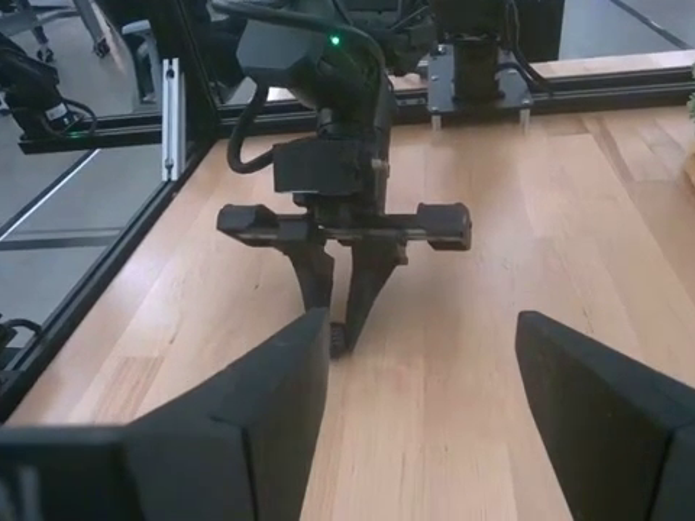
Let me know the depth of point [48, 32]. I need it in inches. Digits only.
166.0

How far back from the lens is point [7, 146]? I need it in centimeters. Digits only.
304.2

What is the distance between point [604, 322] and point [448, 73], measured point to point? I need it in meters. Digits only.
0.436

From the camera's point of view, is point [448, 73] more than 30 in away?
nope

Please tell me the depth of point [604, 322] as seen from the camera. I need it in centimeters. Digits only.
31.0

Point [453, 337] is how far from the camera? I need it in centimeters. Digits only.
32.3

